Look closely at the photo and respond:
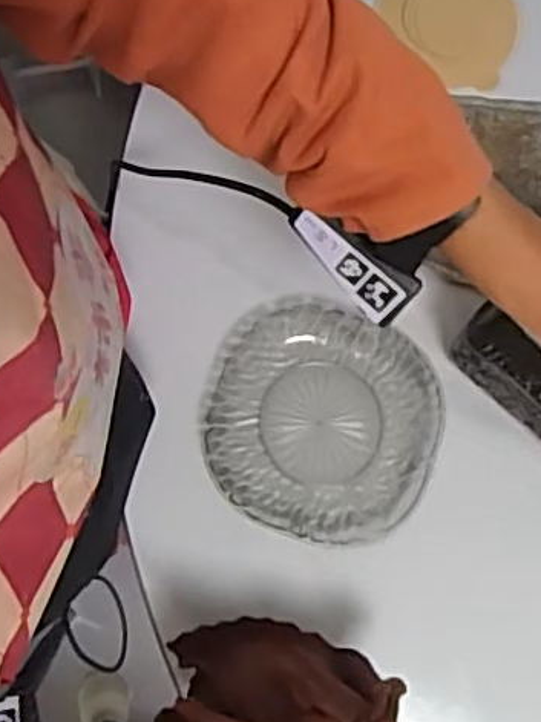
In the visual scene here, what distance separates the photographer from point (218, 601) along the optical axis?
0.579m

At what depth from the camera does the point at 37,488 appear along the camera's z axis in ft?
1.115

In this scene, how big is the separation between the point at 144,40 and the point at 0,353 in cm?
15.0

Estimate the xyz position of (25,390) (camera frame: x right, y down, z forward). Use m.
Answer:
(-0.081, 0.009, 0.281)

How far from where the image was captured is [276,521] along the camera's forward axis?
1.866ft

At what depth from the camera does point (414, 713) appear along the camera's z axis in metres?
0.577

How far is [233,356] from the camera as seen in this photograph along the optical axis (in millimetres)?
588

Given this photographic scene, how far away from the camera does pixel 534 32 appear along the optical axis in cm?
65.6

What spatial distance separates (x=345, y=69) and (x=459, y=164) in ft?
0.203

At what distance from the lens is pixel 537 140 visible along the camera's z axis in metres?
0.622

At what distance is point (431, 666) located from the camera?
58.4 centimetres

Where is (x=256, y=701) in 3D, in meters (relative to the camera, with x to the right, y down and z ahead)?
(-0.008, 0.175, 0.465)

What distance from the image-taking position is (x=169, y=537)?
1.907 feet

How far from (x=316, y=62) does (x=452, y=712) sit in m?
0.428

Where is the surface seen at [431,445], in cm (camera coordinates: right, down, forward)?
(10.4, 5.4, 58.3)

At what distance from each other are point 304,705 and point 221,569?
0.137 metres

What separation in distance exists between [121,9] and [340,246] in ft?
0.497

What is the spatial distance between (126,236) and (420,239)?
0.944ft
